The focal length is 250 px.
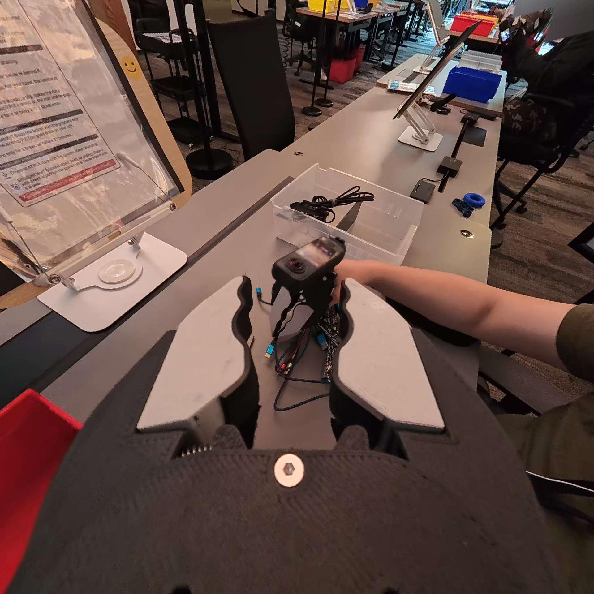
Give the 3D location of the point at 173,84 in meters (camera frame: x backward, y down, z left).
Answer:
(-2.003, -1.705, 0.996)

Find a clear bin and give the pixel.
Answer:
[385, 225]

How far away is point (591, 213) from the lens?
2223 mm

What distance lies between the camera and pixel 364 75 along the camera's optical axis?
422.8cm

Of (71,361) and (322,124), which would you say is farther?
(322,124)

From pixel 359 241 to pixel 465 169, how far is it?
86.7 centimetres

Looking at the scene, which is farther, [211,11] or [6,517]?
[211,11]

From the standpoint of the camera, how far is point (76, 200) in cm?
32.1

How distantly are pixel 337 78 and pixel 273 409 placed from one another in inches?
196.68

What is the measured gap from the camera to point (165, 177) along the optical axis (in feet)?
1.337

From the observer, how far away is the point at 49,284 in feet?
1.019

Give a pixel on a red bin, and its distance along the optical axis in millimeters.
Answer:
[29,450], 284 millimeters

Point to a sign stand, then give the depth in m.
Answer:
(106, 279), 0.467 m

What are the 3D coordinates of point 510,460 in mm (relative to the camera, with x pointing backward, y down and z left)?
(-55, 36, -47)

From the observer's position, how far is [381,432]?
63 millimetres

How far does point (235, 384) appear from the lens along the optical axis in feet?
0.234

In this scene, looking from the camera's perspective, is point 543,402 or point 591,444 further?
point 543,402

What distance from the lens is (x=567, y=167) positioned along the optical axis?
2.755m

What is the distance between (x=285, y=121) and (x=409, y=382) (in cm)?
135.0

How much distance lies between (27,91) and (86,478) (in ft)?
1.372
